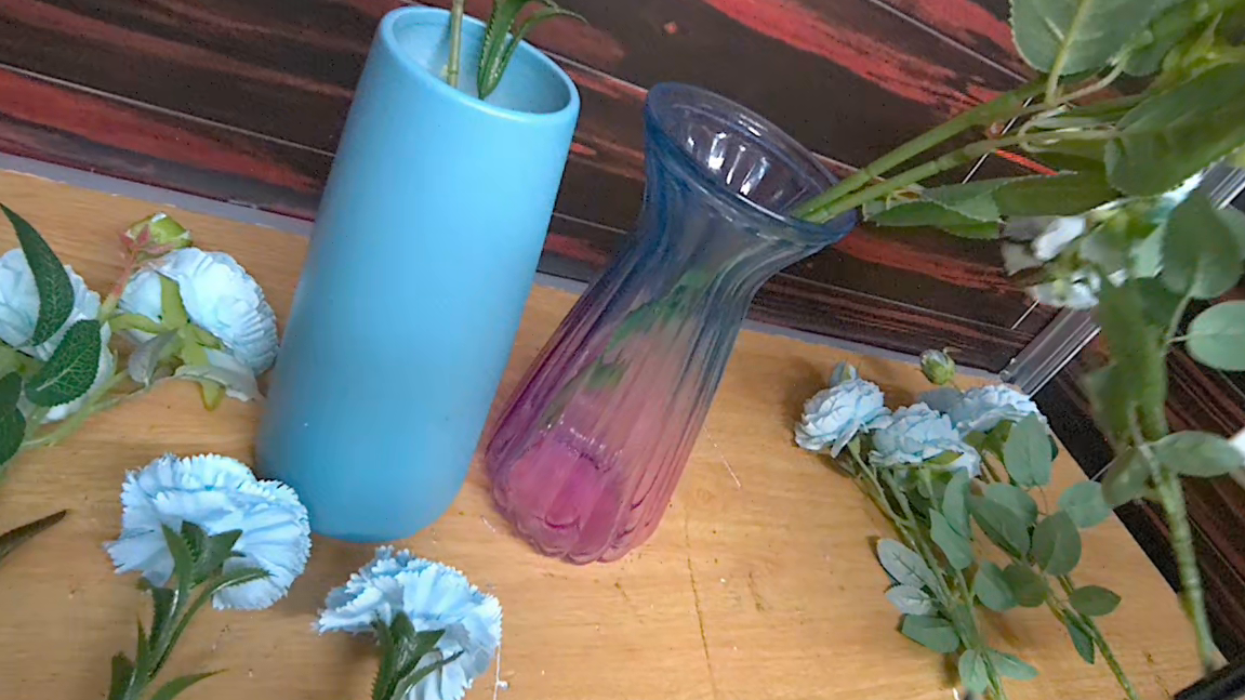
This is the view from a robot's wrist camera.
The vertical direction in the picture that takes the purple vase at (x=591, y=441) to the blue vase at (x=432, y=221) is up.
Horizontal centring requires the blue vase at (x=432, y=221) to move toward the right.
